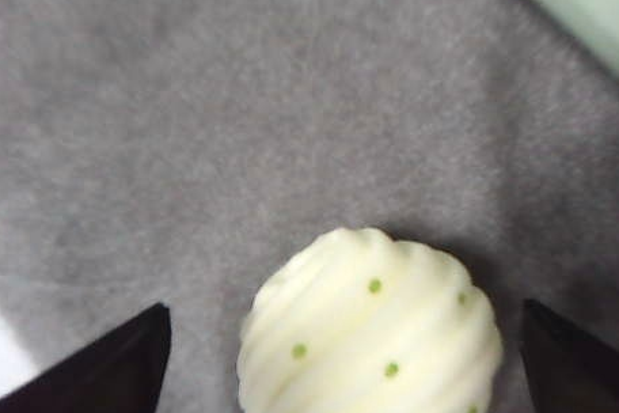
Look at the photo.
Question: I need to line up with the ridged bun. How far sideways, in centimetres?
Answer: right by 0.3 centimeters

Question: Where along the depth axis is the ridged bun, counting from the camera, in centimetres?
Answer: ~11.6 centimeters

